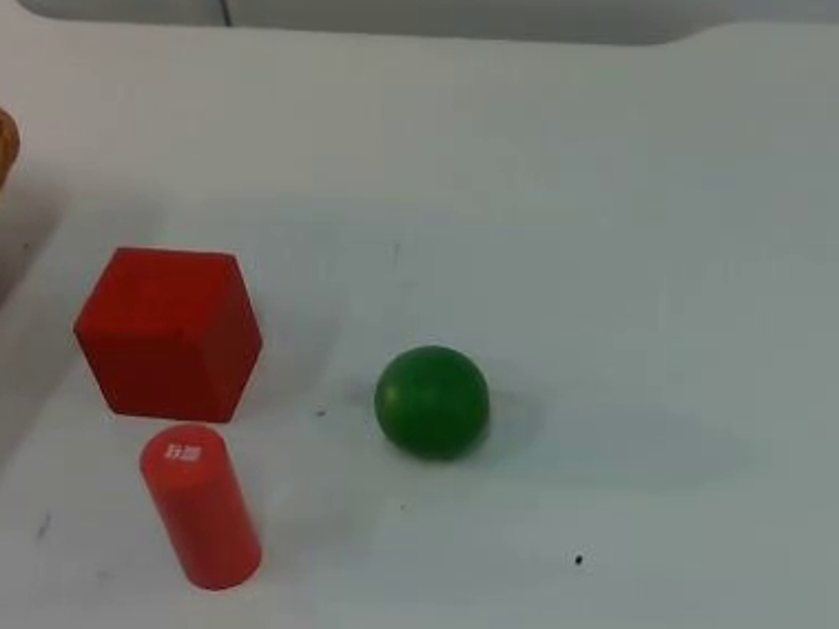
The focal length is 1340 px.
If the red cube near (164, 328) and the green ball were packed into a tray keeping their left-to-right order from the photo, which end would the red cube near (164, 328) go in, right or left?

Left.

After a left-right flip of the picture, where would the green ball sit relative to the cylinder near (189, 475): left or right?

Left.

